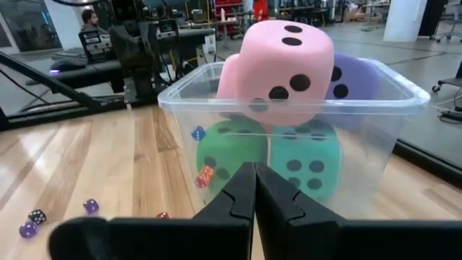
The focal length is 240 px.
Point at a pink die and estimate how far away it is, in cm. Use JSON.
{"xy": [279, 69], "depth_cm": 19.5}
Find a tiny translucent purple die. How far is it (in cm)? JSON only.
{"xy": [29, 227], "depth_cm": 28.4}
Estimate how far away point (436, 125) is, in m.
2.133
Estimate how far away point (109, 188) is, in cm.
35.5
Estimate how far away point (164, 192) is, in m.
0.338
